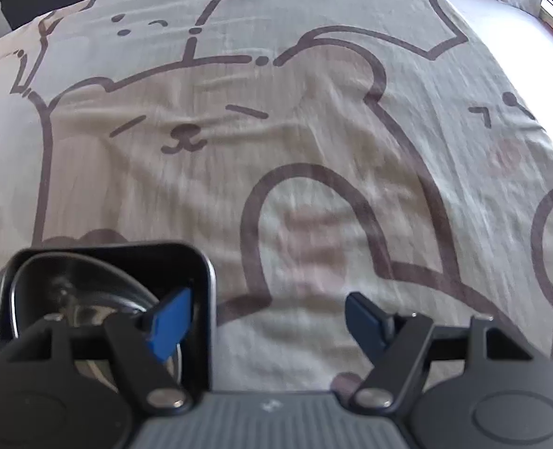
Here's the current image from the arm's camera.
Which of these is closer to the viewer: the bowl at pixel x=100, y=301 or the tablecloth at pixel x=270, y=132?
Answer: the bowl
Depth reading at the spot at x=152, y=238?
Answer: approximately 22.2 cm
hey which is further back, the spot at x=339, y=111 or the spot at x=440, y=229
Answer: the spot at x=339, y=111
